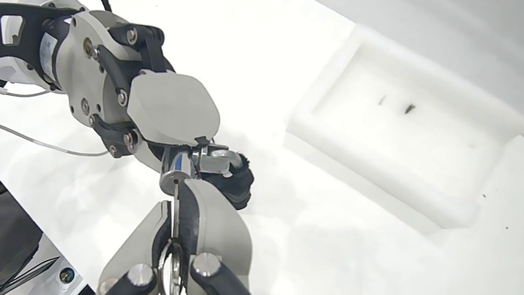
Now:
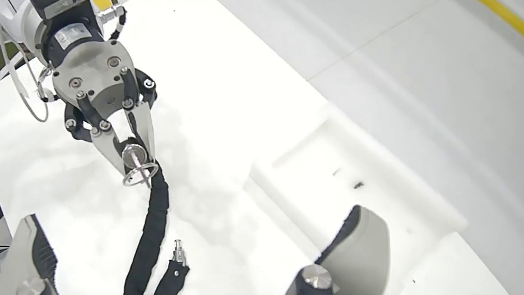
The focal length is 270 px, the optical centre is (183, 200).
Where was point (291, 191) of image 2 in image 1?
[340, 136]
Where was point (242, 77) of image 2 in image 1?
[248, 19]
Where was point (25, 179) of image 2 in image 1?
[57, 198]
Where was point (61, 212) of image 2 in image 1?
[104, 219]
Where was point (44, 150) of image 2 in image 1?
[64, 163]
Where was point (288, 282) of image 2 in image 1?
[355, 231]
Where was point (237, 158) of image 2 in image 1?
[268, 115]
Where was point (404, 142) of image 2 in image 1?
[422, 37]
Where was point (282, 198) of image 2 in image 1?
[332, 146]
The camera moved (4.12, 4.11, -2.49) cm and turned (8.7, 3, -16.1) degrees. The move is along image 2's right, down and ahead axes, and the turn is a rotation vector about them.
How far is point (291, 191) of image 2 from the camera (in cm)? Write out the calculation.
In image 1: (340, 136)
Lens distortion: too large to triangulate
Depth ~ 39.1 cm
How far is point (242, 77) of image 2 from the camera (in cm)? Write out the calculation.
In image 1: (248, 19)
Lens distortion: too large to triangulate
Depth ~ 50.6 cm
